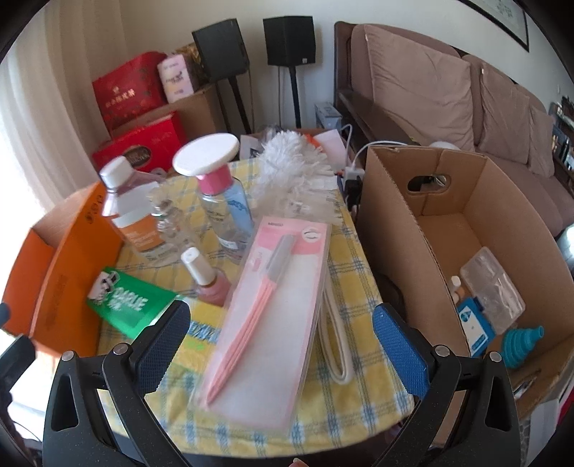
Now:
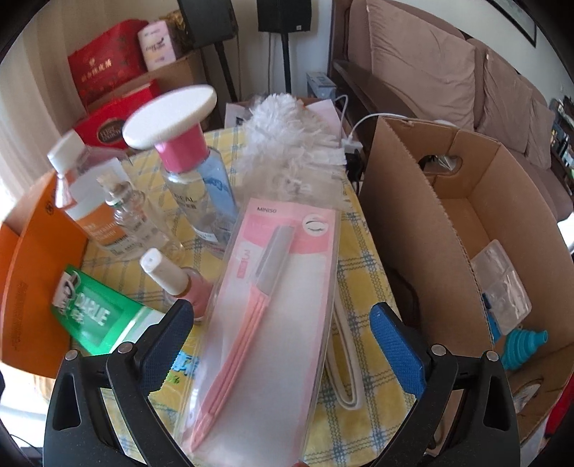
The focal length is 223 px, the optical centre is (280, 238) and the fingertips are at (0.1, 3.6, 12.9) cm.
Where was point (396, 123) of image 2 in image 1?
[382, 150]
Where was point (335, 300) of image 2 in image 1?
[328, 294]
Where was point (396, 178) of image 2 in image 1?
[382, 198]
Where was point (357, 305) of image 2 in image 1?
[348, 300]
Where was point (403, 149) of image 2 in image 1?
[384, 174]
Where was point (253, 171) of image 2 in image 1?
[265, 196]
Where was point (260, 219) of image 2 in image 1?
[270, 230]
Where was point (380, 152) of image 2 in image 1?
[370, 177]
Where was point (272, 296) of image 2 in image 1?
[277, 285]
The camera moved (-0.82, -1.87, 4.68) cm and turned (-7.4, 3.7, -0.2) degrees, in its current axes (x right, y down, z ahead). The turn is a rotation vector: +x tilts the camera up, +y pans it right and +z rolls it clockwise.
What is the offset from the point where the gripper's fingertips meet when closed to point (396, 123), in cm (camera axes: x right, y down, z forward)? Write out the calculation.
Same point in image 1: (382, 150)
Lens distortion: too large to triangulate
Depth by eye ≈ 19.5 cm
Right of the camera ≈ 12.6 cm
Down from the camera ≈ -12.6 cm
Offset = (right, down, depth) − fingertips = (12.6, -12.6, 19.5) − (0.1, 3.6, 12.9) = (12.5, -16.2, 6.6) cm
Between the fingers? no
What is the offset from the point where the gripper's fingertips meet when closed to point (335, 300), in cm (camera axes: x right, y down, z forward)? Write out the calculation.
Same point in image 1: (328, 294)
Lens distortion: small
With the camera's turn undone = (328, 294) rotated by (7.4, -3.7, 0.2) degrees = (312, 264)
Shift in y = 264 − 300 = -36 px
Pixels from centre = 264 − 238 = 26 px
Depth = (focal length × move down − pixels from centre × move ahead) / shift = (223 × (-1.87) − 26 × 4.68) / (-36) = (-417.01 − 121.68) / (-36) = -538.69 / (-36) = 15.0 cm
Right of the camera ≈ 3.9 cm
Down from the camera ≈ 4.3 cm
Offset = (right, down, depth) − fingertips = (3.9, 4.3, 15.0) − (0.1, 3.6, 12.9) = (3.8, 0.7, 2.1) cm
Between the fingers? no
